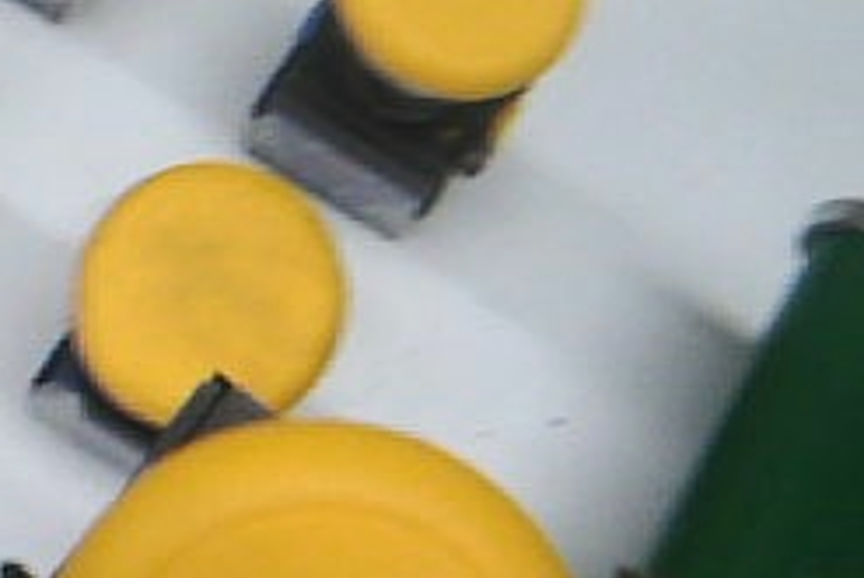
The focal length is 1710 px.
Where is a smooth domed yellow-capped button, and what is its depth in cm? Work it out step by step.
Position in the image: (211, 274)
Edges: (74, 305), (345, 273)
Apparent span = √((345 - 74)² + (305 - 273)²) = 273 px
Actual span ≈ 3.8 cm
Depth = focal length · actual span / apparent span = 1710 · 3.8 / 273 = 23.8 cm
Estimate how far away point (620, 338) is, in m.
0.325
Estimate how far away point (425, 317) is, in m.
0.318
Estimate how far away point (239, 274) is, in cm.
23.6
